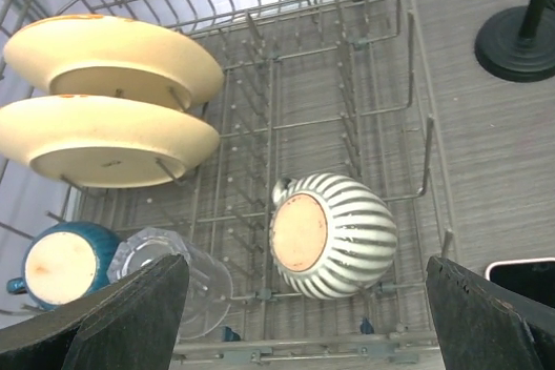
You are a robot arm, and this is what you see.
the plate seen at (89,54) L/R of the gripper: left
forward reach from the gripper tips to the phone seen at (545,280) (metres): 0.11
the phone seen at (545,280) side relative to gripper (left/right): right
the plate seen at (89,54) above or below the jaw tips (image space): above
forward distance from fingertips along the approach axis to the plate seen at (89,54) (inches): 10
